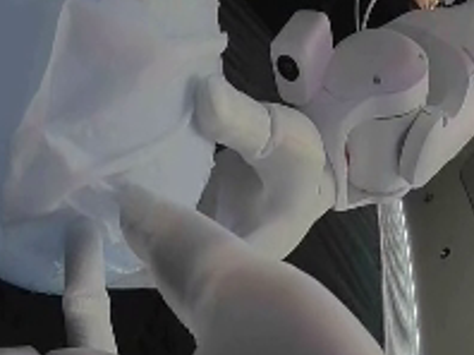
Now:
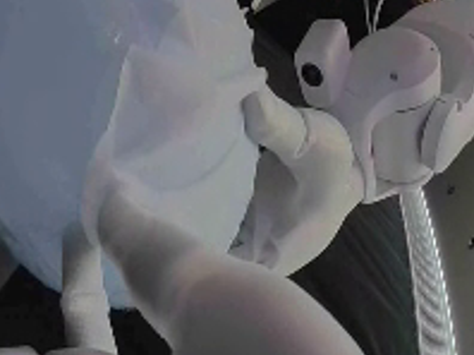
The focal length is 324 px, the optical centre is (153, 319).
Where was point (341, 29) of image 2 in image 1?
[323, 23]
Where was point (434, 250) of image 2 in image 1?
[407, 261]
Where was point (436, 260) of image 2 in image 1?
[409, 269]
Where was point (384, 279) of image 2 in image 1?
[355, 281]
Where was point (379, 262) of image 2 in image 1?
[351, 264]
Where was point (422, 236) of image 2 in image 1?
[397, 243]
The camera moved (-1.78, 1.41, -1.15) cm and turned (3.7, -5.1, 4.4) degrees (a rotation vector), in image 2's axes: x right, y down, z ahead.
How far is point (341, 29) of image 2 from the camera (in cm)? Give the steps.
In image 1: (323, 23)
Lens distortion: too large to triangulate
Estimated depth ≈ 18.0 cm
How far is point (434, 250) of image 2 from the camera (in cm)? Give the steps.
In image 1: (407, 261)
Lens distortion: too large to triangulate
Estimated depth ≈ 163.7 cm
